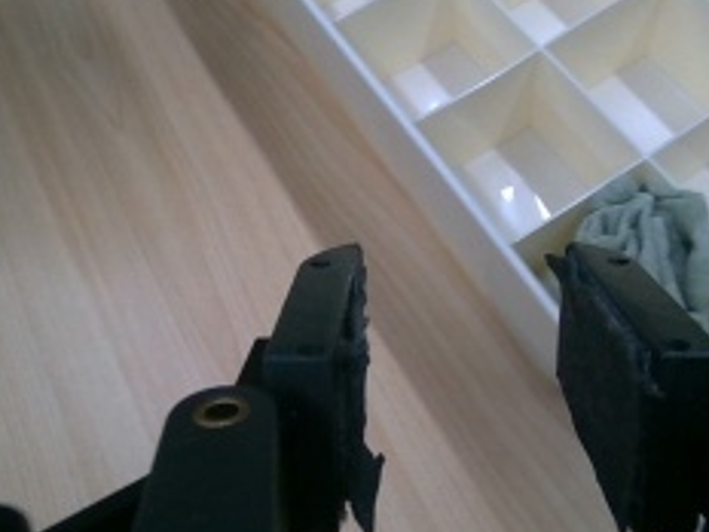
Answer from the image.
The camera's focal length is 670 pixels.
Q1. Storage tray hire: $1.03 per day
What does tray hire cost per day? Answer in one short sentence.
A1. Tray hire costs $1.03 per day.

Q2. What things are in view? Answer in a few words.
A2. Divided white box, grey-green cloth, black gripper

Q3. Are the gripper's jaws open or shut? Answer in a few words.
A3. They are open

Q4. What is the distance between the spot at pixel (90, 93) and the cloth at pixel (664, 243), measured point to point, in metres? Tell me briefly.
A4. Close to 0.268m.

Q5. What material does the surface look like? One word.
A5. Wood

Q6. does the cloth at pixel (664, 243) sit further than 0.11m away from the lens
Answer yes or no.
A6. yes

